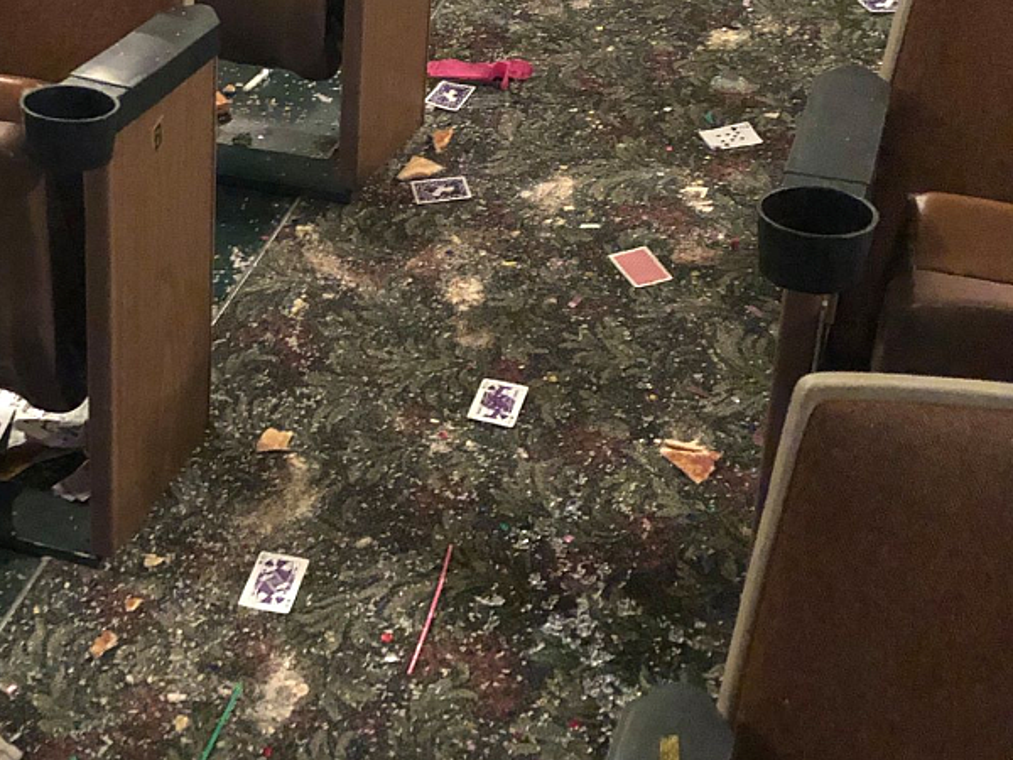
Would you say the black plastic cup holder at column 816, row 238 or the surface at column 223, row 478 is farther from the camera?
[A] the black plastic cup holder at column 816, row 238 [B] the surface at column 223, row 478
B
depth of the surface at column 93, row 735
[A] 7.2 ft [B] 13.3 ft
A
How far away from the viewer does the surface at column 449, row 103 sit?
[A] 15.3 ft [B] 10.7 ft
B
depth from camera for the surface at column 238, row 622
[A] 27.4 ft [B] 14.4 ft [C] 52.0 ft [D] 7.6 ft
D
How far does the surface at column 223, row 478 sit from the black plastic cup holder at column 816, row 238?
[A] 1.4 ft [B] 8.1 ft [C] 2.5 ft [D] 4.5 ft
C
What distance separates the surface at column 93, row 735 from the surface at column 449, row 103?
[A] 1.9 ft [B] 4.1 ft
B
